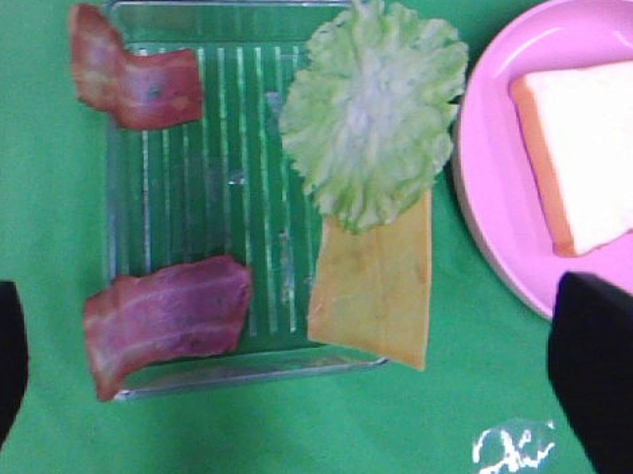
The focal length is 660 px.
- If this photo were turned upside down, would the lettuce leaf at 366,117 show up to the right or left of the bread slice at 620,134?
- Right
- A horizontal line sweeps up the photo from the bottom edge. Which of the yellow cheese slice at 368,305 or the lettuce leaf at 366,117 does it touch first?
- The yellow cheese slice
- To make space for a caption beside the lettuce leaf at 366,117, away from the bread slice at 620,134, should the image be padded on the right or left edge?
- Left
